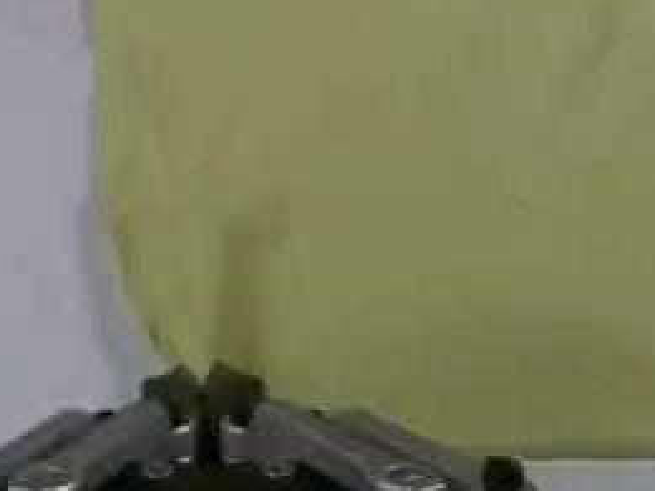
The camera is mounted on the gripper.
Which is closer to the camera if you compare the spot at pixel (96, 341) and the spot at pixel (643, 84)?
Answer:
The spot at pixel (96, 341).
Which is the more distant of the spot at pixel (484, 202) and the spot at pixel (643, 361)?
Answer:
The spot at pixel (484, 202).
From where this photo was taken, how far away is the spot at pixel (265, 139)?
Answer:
342 mm.
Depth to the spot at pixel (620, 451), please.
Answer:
249 mm.
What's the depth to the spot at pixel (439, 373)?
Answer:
256 mm.
